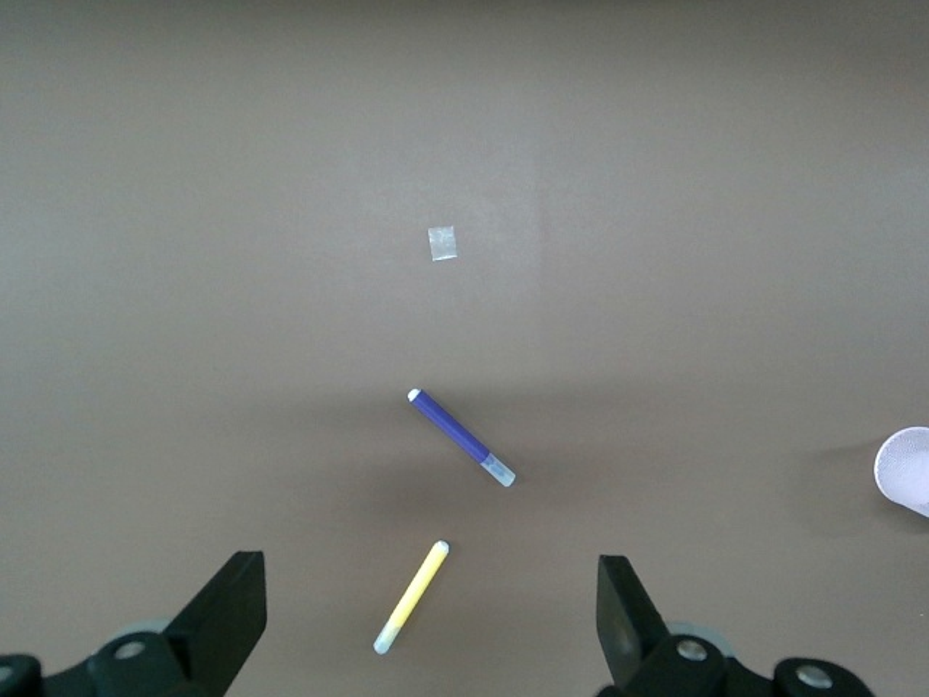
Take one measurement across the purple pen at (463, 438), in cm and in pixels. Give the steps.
Physical span ≈ 13.3 cm
Edge pixels: (411, 391), (511, 481)
Span in the image = √((511 - 411)² + (481 - 391)²) = 135 px
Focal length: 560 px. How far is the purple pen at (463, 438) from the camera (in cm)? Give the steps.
Distance from the camera = focal length · physical span / span in the image = 560 · 13.3 / 135 = 55.2 cm
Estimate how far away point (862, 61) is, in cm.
51.1
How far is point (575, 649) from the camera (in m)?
0.581
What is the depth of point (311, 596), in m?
0.572
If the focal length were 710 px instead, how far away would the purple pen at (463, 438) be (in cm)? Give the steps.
Distance from the camera = focal length · physical span / span in the image = 710 · 13.3 / 135 = 69.9 cm
